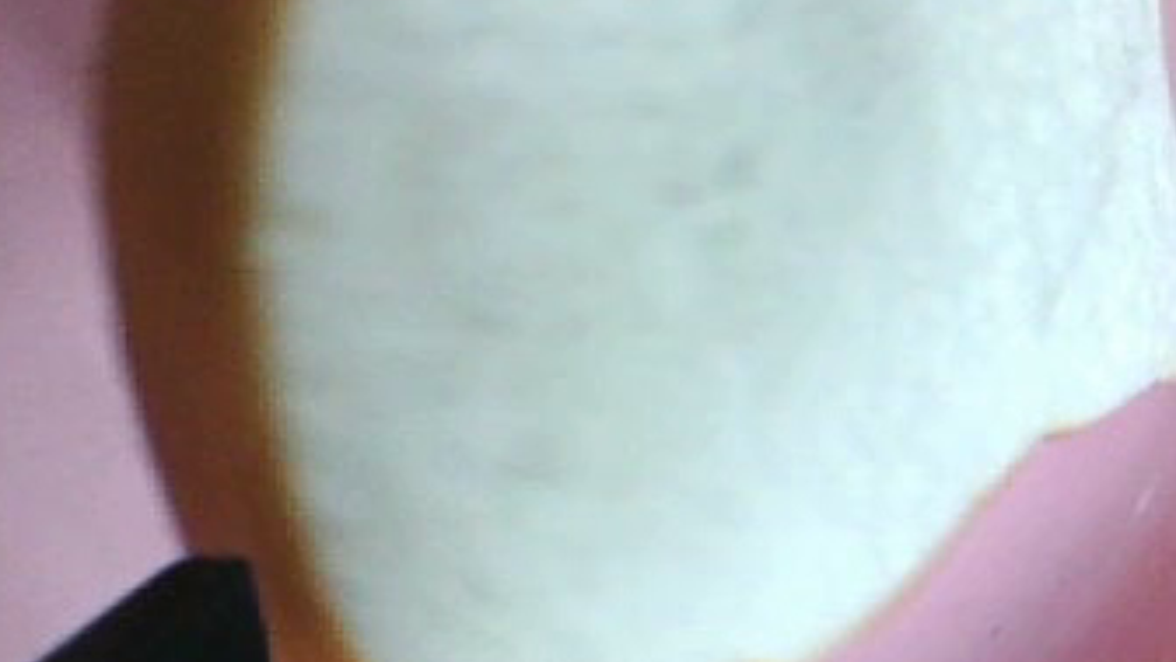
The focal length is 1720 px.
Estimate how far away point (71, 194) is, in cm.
16.9
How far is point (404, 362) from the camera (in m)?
0.163
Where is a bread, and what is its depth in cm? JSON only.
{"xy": [638, 145], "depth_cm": 17.1}
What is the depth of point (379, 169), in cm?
15.8
